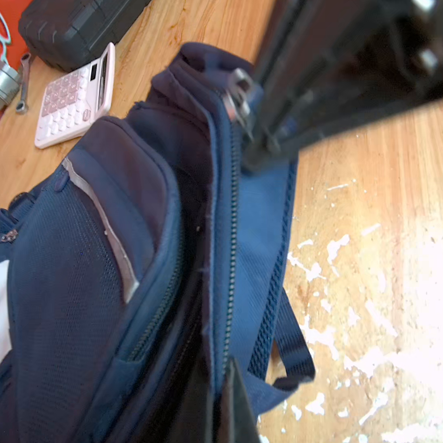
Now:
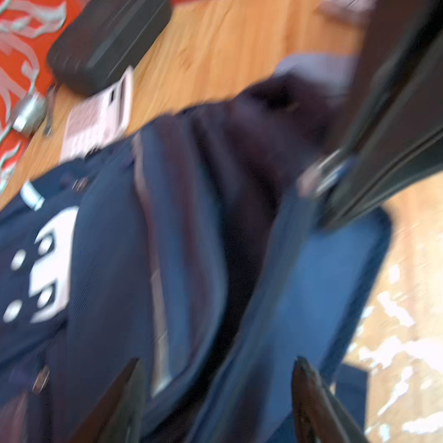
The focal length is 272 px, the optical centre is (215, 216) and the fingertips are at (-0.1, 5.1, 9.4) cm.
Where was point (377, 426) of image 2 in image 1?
[357, 435]
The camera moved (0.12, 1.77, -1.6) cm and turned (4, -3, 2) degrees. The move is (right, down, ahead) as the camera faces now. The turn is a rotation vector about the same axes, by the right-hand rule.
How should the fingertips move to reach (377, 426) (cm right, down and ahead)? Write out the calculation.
In image 1: (357, 435)
Lens distortion: small
Corrected for the turn = (357, 435) rotated by (-4, 3, -2) degrees = (394, 470)
Parallax in y = 470 - 426 = 44 px
Pixels from centre = 470 - 216 = 254 px
Depth = (focal length × move down - pixels from centre × move ahead) / parallax = (272 × 1.77 - 254 × (-1.6)) / 44 = (481.44 - (-406.4)) / 44 = 887.84 / 44 = 20.2 cm
Right of the camera ≈ 12.0 cm
Down from the camera ≈ 14.6 cm
Offset = (right, down, depth) - fingertips = (12.0, 14.6, 20.2) - (-0.1, 5.1, 9.4) = (12.1, 9.5, 10.8) cm
Would the fingertips close on that exact spot? no
